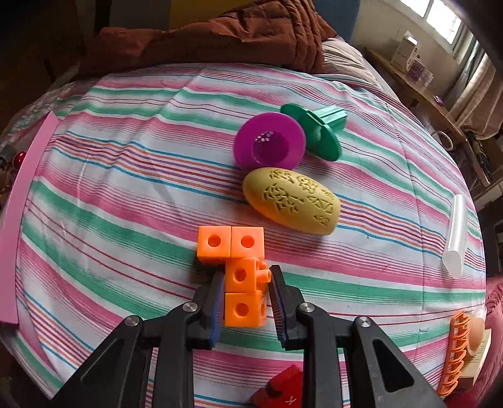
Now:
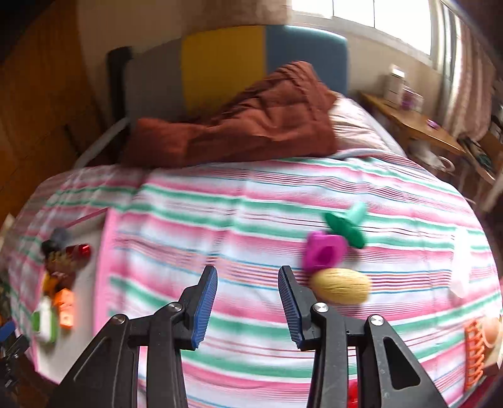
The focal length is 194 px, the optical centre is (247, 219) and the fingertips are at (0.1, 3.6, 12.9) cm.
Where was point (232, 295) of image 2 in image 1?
[132, 192]
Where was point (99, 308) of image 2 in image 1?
[8, 213]
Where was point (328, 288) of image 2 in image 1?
[272, 194]
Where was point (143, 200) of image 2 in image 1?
[84, 100]
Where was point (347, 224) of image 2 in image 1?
[314, 121]
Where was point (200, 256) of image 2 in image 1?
[115, 146]
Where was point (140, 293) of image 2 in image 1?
[46, 193]
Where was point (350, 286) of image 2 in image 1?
[307, 199]
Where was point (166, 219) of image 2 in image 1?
[97, 114]
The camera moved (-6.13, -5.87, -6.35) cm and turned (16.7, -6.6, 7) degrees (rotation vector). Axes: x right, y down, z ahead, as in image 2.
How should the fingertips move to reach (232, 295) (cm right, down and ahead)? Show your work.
Same point in image 1: (132, 192)
Lens distortion: too large to triangulate
Estimated depth ≈ 21.4 cm
Right of the camera ≈ -1.7 cm
Down from the camera ≈ 9.0 cm
Offset = (right, down, depth) - fingertips = (-1.7, 9.0, 21.4) - (0.1, 3.6, 12.9) = (-1.8, 5.4, 8.5) cm
Between the fingers? no
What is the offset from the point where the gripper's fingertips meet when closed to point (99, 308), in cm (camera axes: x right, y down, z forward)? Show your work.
Same point in image 1: (8, 213)
Lens distortion: too large to triangulate
Estimated depth ≈ 16.7 cm
Right of the camera ≈ -18.3 cm
Down from the camera ≈ 11.1 cm
Offset = (right, down, depth) - fingertips = (-18.3, 11.1, 16.7) - (0.1, 3.6, 12.9) = (-18.4, 7.5, 3.8) cm
Between the fingers? no
